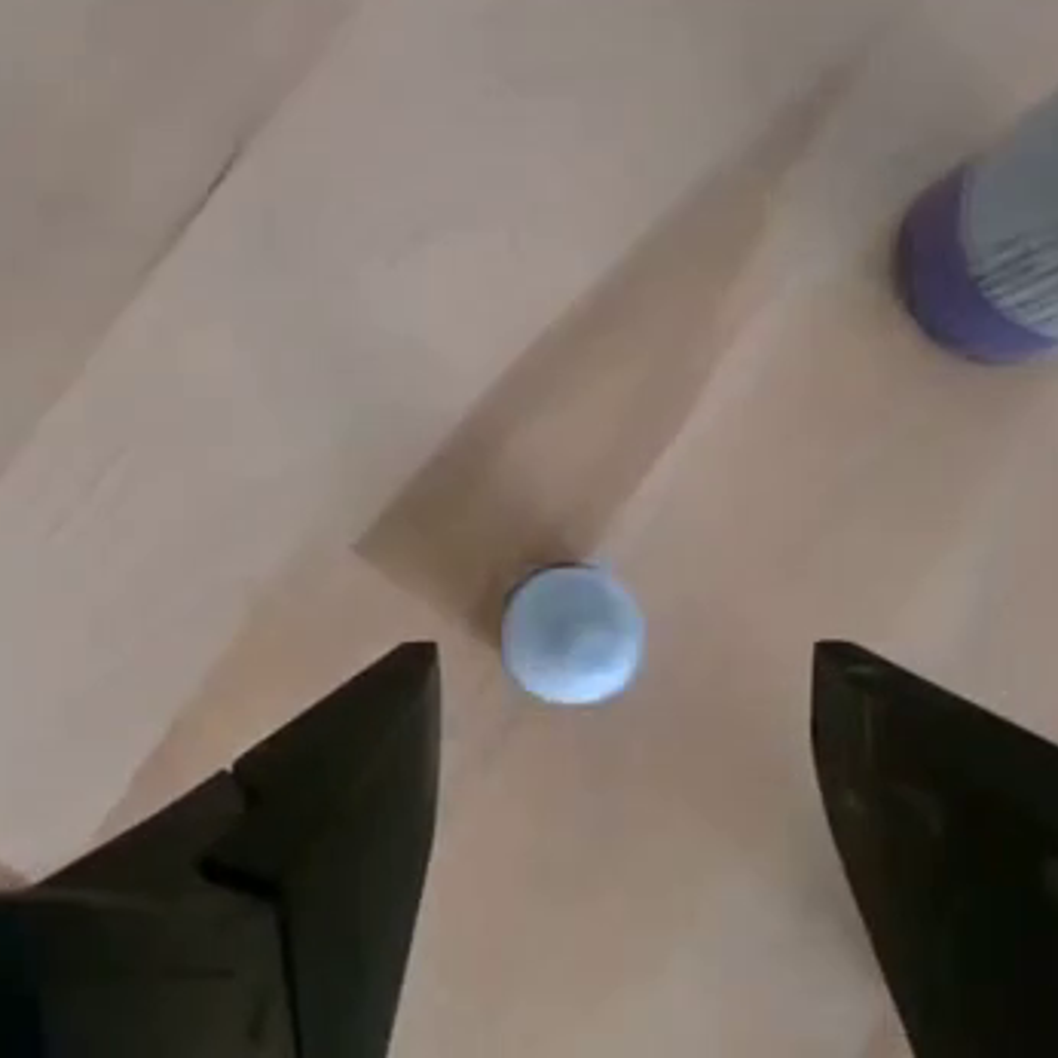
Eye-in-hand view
Q1. Determine the physical width of the white cap near (570, 631). No need to be exact. Write numbers in words.
A1. Nineteen millimetres.

Q2. Give the depth of the white cap near (570, 631) relative to the camera. No need to be exact. Write numbers in words.
A2. One hundred thirty-three millimetres.

